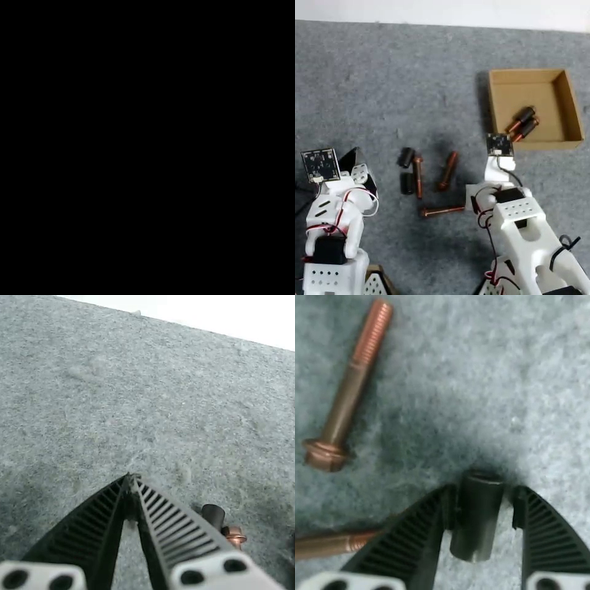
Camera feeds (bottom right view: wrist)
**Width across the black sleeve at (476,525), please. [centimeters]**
In reality, the black sleeve at (476,525) is 1.6cm wide.

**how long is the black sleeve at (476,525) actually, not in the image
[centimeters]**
Tip to tip, the black sleeve at (476,525) measures about 3.4cm.

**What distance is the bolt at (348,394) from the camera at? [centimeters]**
The estimated depth of the bolt at (348,394) from the camera is 11.4cm.

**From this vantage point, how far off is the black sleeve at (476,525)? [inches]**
The distance between the lens and the black sleeve at (476,525) is 4.2in.

